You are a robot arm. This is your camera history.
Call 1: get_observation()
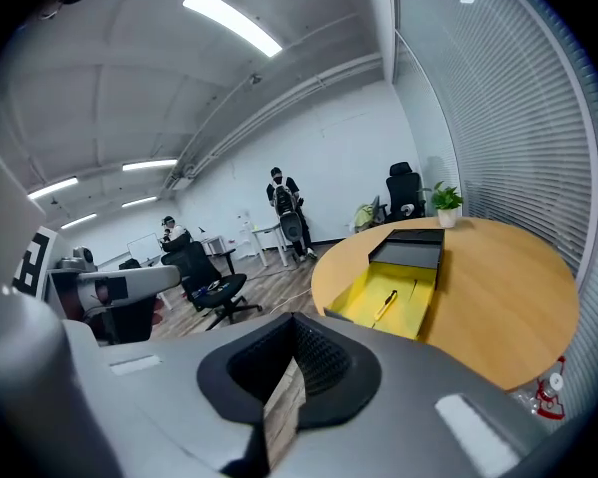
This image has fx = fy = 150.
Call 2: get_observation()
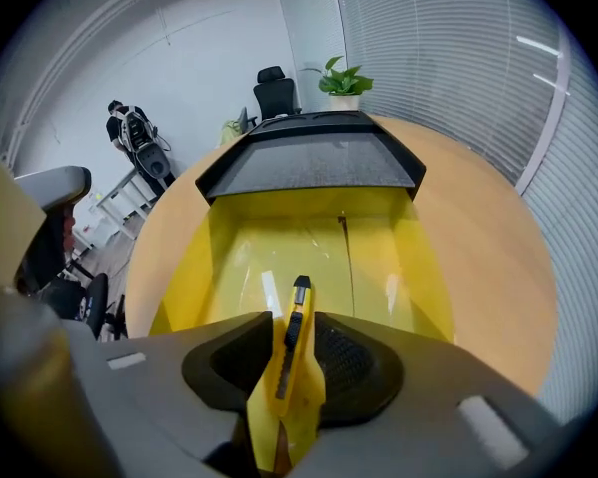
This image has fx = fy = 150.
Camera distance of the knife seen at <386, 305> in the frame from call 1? 0.32 meters
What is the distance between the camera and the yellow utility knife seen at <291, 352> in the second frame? 0.10 meters
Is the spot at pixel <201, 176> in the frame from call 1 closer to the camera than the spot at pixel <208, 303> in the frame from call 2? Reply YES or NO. NO
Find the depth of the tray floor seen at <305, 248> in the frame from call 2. 0.16 meters
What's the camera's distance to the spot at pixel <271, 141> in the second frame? 0.18 meters
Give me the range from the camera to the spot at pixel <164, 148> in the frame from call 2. 1.54 meters
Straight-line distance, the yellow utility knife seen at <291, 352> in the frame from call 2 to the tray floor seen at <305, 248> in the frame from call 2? 0.10 meters
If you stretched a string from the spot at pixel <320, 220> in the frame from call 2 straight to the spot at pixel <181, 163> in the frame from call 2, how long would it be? 2.73 meters
